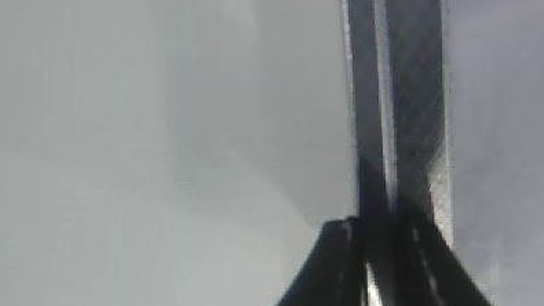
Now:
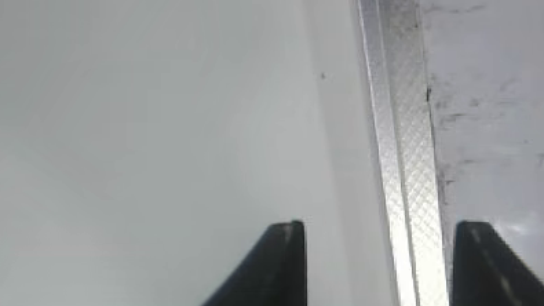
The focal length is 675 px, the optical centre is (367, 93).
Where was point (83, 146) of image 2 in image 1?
out of view
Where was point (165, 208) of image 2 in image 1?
out of view
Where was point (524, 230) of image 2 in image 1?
out of view
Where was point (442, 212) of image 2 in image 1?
out of view
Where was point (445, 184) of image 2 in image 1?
out of view
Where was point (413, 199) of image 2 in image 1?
out of view
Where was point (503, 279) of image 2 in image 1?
on the gripper
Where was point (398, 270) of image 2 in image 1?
out of view
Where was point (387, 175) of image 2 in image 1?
out of view
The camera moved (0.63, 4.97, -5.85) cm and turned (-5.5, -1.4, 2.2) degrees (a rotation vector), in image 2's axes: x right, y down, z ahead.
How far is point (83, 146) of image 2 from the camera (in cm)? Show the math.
Same point in image 1: out of view, so can't triangulate
Depth by eye ≈ 21.2 cm
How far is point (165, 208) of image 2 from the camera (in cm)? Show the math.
Same point in image 1: out of view, so can't triangulate
Depth by eye ≈ 22.1 cm
